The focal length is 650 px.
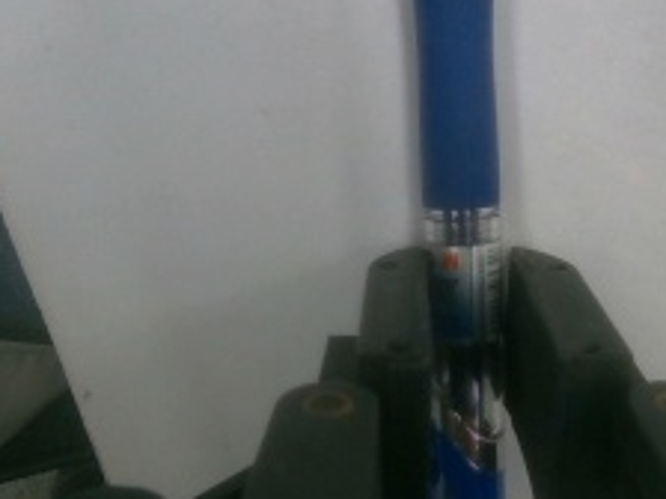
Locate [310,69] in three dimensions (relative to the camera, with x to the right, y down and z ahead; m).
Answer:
(-0.003, -0.028, 0.102)

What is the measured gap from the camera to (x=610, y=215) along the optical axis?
101 mm

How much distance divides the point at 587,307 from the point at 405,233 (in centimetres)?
3.7

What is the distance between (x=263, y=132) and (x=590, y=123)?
5.2 cm

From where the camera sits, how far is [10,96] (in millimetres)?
109

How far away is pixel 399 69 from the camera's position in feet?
0.329

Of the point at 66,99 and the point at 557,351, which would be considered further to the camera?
the point at 66,99

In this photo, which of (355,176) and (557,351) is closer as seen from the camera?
(557,351)

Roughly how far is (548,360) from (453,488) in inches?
1.12

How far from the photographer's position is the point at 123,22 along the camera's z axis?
10.4cm

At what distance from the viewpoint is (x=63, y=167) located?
0.111 m

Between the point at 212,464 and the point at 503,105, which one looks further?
the point at 212,464

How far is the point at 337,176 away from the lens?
0.105 m

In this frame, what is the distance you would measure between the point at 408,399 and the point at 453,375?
19 millimetres

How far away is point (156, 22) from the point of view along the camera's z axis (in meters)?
0.103

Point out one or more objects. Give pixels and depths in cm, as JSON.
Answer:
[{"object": "blue pen", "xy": [456, 123], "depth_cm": 9.4}]

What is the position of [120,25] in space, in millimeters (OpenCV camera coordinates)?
(-32, -35, 104)

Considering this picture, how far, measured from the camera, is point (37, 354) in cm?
23.6
